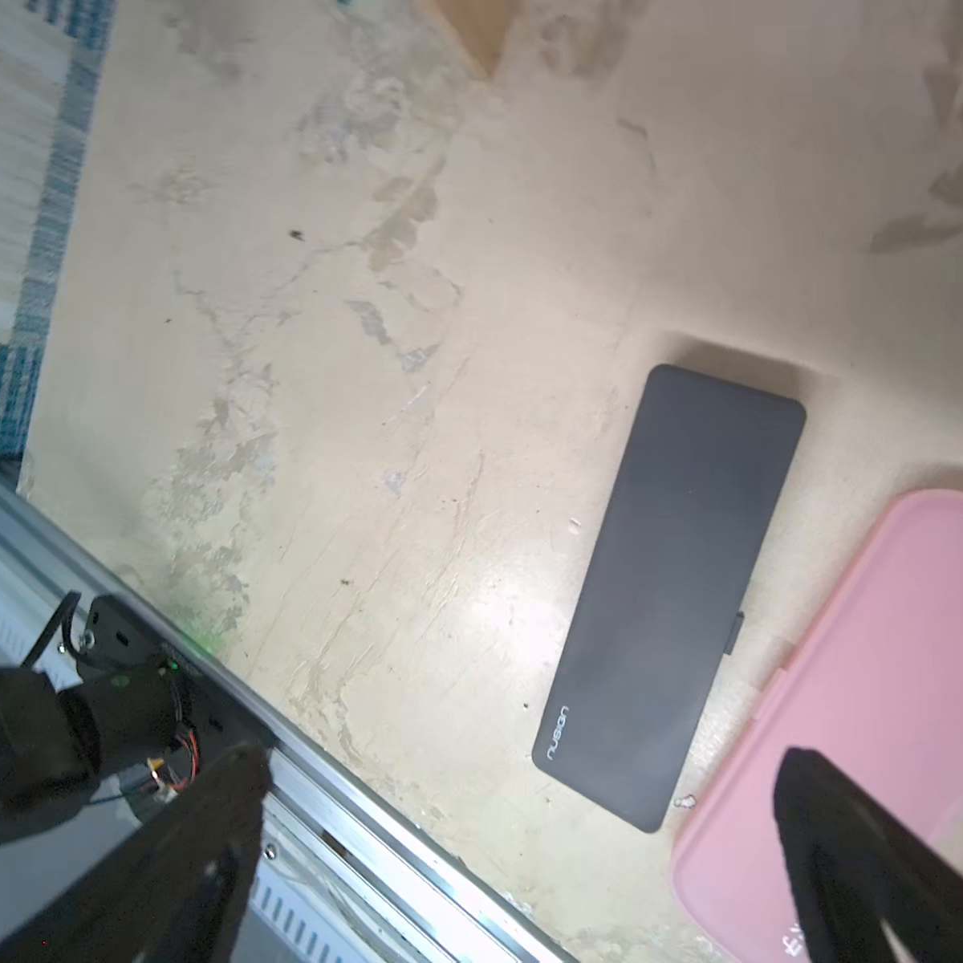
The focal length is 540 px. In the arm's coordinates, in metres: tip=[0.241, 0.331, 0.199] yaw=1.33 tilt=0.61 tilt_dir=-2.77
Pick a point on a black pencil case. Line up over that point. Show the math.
Black pencil case: pixel (672, 583)
Going straight down, the gripper lands at: (661, 604)
Offset right in the image ≈ 0.005 m
Offset up in the image ≈ 0.009 m
Image right, in the arm's axes = (cos(yaw), sin(yaw)) = (cos(1.33), sin(1.33)) = (0.238, 0.971)
Image up, in the arm's axes = (-sin(yaw), cos(yaw)) = (-0.971, 0.238)
Move = offset right * image right + offset up * image up = 0.005 * (0.238, 0.971) + 0.009 * (-0.971, 0.238) = (-0.008, 0.007) m
Target = tip + move = (0.241, 0.331) + (-0.008, 0.007) = (0.233, 0.338) m
Distance to move = sqrt((-0.008)^2 + 0.007^2) = 0.011 m
Lined up to begin with (within 0.02 m)? 0.011 < 0.02, so yes
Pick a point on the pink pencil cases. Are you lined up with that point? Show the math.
Pink pencil cases: pixel (909, 668)
Going straight down, the gripper lands at: (661, 604)
Offset right in the image ≈ 0.101 m
Offset up in the image ≈ -0.022 m
Image right, in the arm's axes = (cos(yaw), sin(yaw)) = (cos(1.33), sin(1.33)) = (0.238, 0.971)
Image up, in the arm's axes = (-sin(yaw), cos(yaw)) = (-0.971, 0.238)
Move = offset right * image right + offset up * image up = 0.101 * (0.238, 0.971) + (-0.022) * (-0.971, 0.238) = (0.045, 0.093) m
Target = tip + move = (0.241, 0.331) + (0.045, 0.093) = (0.286, 0.424) m
Distance to move = sqrt(0.045^2 + 0.093^2) = 0.103 m
Lined up (within 0.02 m)? 0.103 >= 0.02, so no
